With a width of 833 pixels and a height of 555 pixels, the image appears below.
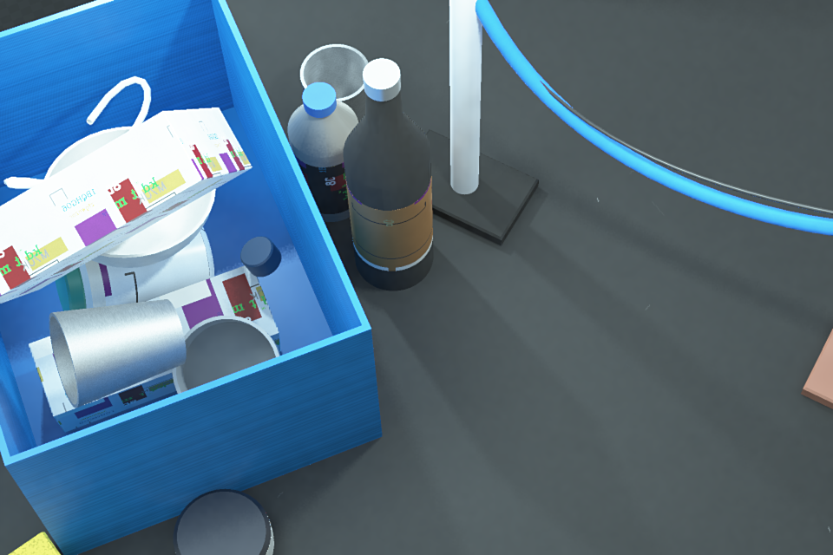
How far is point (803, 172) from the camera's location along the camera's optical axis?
62.69 inches

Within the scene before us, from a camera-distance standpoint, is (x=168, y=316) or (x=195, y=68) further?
(x=195, y=68)

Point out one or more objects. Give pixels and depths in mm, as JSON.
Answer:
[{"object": "box", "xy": [114, 196], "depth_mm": 1190}, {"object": "cup", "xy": [114, 347], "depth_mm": 1274}]

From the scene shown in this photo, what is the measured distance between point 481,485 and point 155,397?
0.31 meters

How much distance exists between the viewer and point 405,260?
1.49 meters

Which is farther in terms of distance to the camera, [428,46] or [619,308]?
[428,46]

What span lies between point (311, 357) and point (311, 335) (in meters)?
0.24

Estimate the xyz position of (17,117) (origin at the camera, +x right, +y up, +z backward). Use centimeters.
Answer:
(-37.7, 15.1, -152.0)

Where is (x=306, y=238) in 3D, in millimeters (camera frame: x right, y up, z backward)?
(-98, 34, -1434)

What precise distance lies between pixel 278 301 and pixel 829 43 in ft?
2.08

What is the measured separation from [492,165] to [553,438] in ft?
0.95

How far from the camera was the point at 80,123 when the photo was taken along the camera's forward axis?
5.133ft

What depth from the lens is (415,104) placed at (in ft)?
5.38

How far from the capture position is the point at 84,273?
1431 millimetres

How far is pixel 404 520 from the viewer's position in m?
1.43

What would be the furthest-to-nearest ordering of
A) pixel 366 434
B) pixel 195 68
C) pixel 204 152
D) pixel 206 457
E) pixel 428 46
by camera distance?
1. pixel 428 46
2. pixel 195 68
3. pixel 366 434
4. pixel 206 457
5. pixel 204 152

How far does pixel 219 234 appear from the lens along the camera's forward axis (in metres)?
1.57

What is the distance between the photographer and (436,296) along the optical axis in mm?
1535
